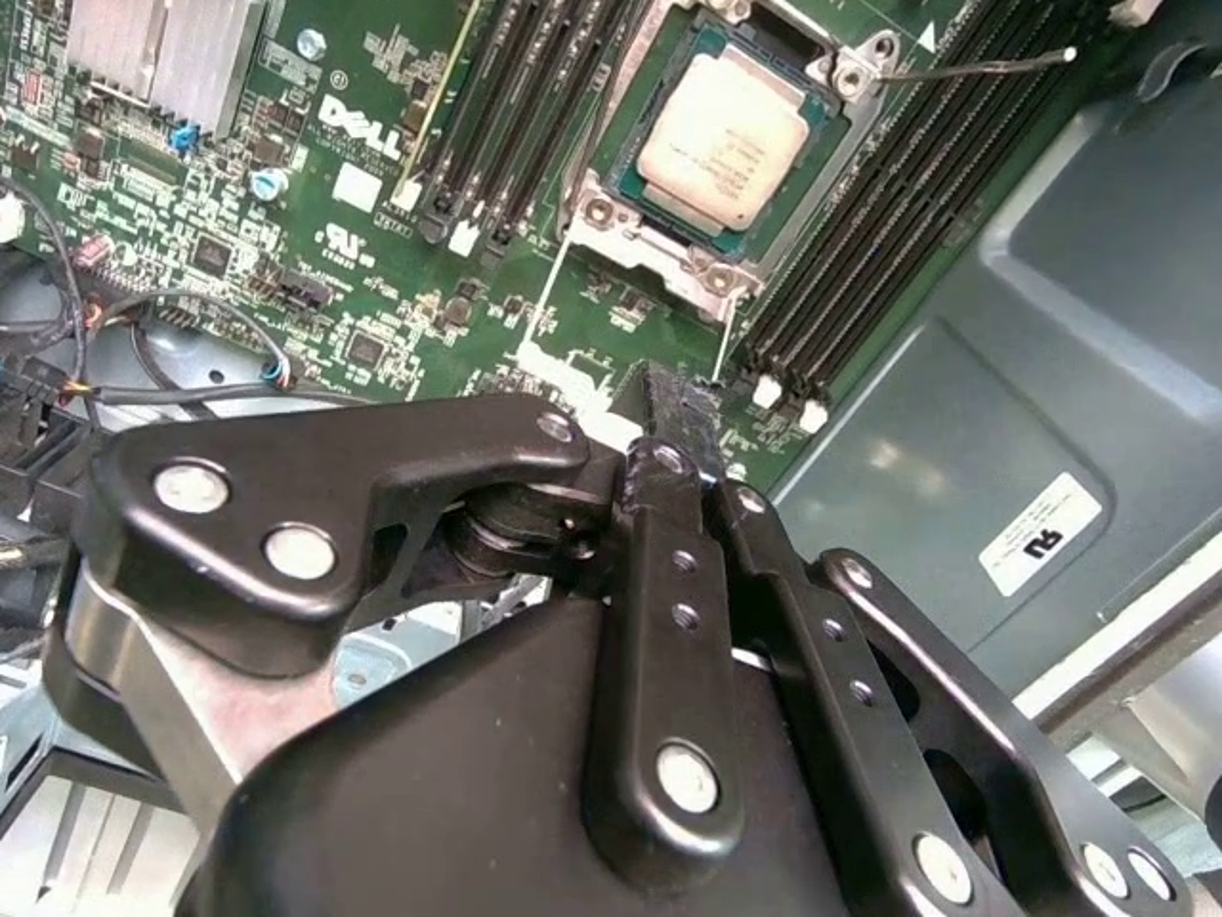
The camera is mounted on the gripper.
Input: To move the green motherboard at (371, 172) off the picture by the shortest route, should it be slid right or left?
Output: Left.
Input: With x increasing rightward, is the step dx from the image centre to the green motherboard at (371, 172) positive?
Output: No.
